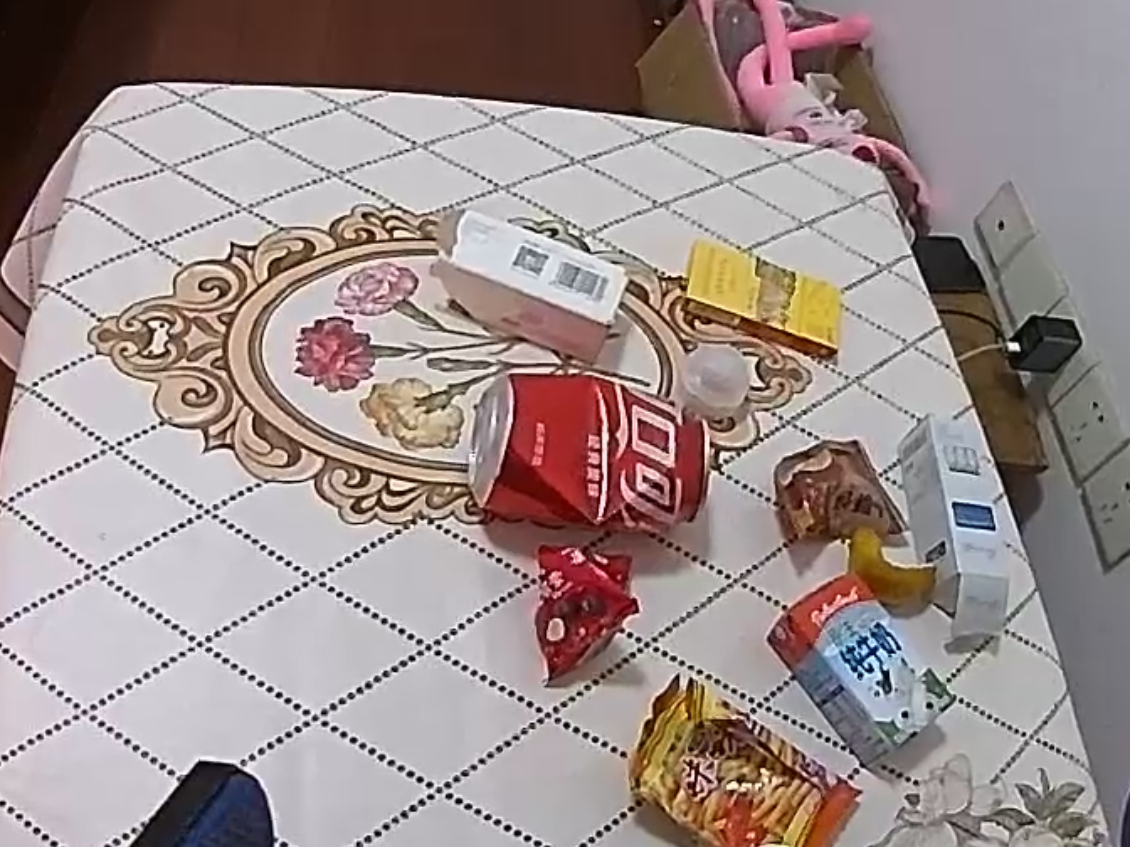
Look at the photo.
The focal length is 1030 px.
Seen from the camera, is the motion right or left when the hand shifts sideways from where the banana peel is to where the small red wrapper at (580, 615) is?
=> left
If the arm slides the pink toy to the left in the image, does that move it away from or toward the small red wrapper at (580, 615)?
=> toward
Reading the photo left to right like a line of English text, do you come to the banana peel after or before the photo's centre?
=> after
